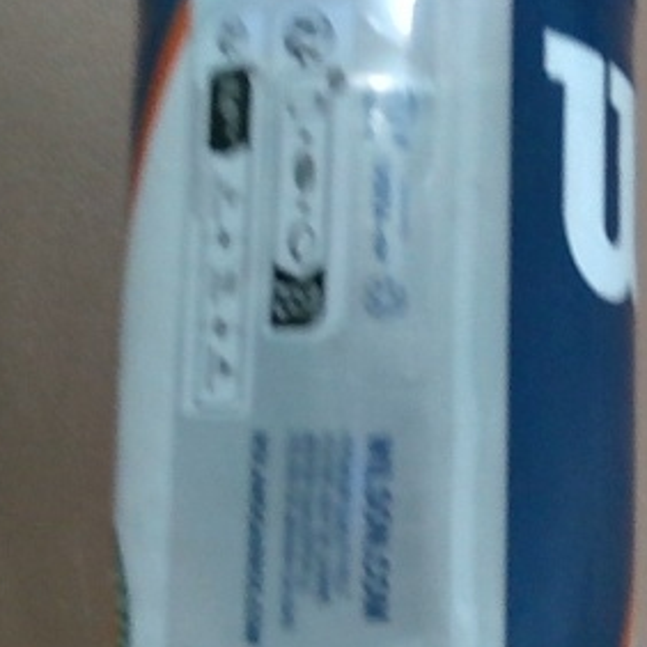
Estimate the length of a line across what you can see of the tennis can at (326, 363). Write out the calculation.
Actual size ≈ 6.2 cm
Endpoints: (120, 363), (634, 363)
Apparent size = 634 - 120 = 514 px
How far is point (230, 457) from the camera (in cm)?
9.5
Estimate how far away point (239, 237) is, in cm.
9.7
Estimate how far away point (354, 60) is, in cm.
9.6
